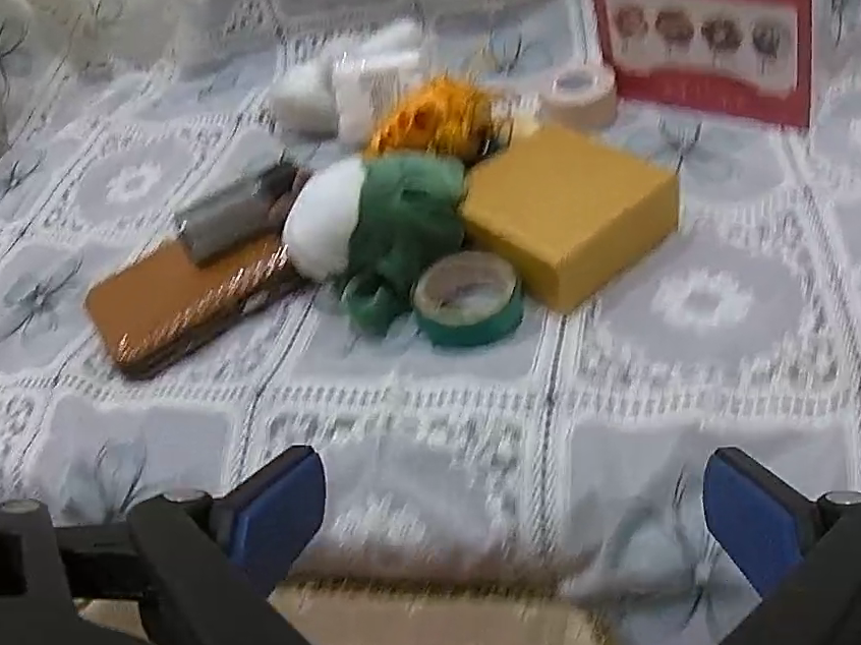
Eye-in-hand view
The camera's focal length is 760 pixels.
**Question:** If someone said the white plush is to the right of the brown wallet in this photo, would they be right?
**Answer:** yes

**Question:** If the robot kept only the left half of the image, would the part of the yellow box at 569,215 still be visible?
**Answer:** no

**Question:** If a printed copy of the photo were rotated by 180 degrees once, where would the yellow box at 569,215 be, left or right?
**Answer:** left

**Question:** After trading the spots of the beige tape roll at 579,95 and the white soft ball, which way would the white soft ball have moved in the picture, left or right?
**Answer:** right

**Question:** Which image half, right or left, should the arm drop a lid in so it is on the other side from the beige tape roll at 579,95?
**Answer:** left

**Question:** Slicing the image top to bottom at a point between the brown wallet and the white soft ball, would the white soft ball be in the right or left half?
**Answer:** right

